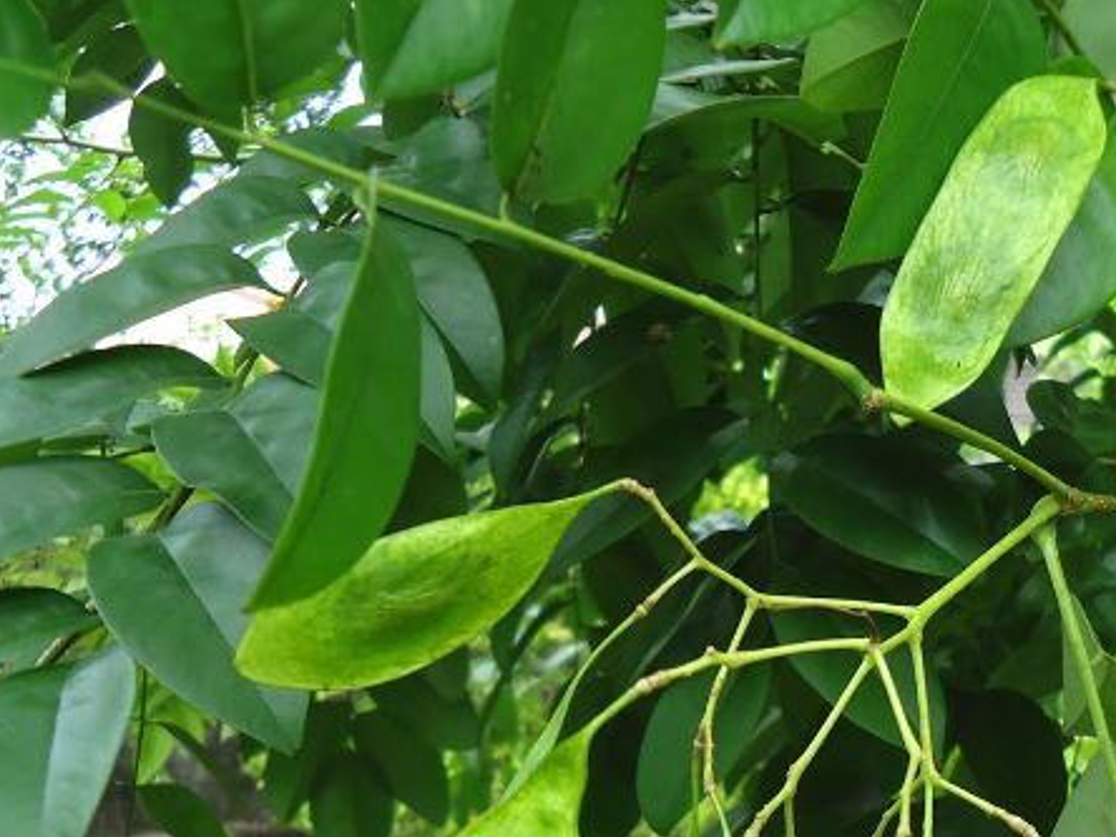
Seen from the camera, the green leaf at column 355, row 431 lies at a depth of 32.2 centimeters.
